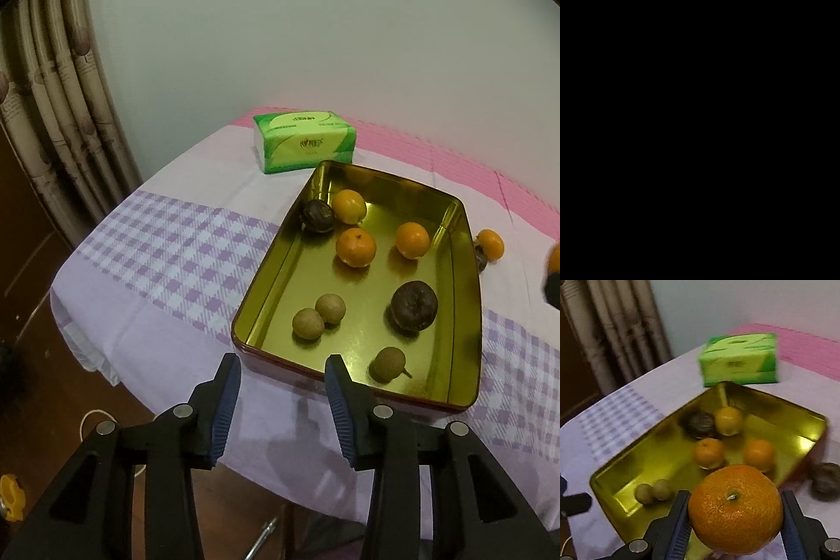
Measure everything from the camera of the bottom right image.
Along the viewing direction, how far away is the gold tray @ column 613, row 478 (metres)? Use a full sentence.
The distance between the lens and the gold tray @ column 613, row 478 is 0.289 metres.
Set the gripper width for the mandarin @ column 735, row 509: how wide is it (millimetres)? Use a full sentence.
The real-world width of the mandarin @ column 735, row 509 is close to 38 millimetres.
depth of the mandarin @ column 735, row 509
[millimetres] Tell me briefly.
The mandarin @ column 735, row 509 sits 91 millimetres from the camera.
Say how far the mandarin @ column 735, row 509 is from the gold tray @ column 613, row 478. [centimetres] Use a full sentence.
Measured in 3D, the distance from the mandarin @ column 735, row 509 to the gold tray @ column 613, row 478 is 25.2 centimetres.
